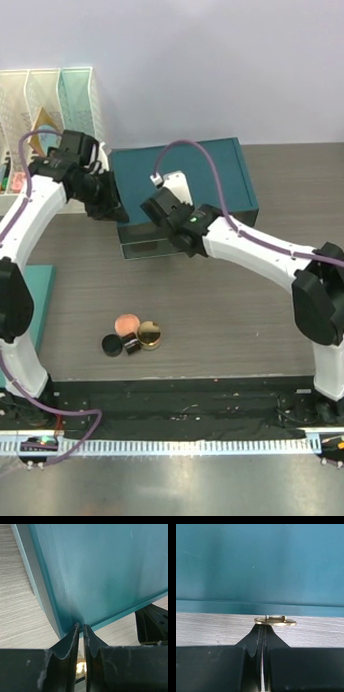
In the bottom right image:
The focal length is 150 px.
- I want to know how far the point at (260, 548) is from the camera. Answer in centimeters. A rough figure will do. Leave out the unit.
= 10
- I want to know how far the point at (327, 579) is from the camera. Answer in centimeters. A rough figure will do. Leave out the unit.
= 11
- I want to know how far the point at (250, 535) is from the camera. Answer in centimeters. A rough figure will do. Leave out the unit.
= 10
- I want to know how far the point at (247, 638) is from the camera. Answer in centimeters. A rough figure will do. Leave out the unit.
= 10
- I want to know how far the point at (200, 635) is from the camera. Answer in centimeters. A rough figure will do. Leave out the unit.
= 25
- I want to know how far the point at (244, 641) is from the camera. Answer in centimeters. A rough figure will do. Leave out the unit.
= 9
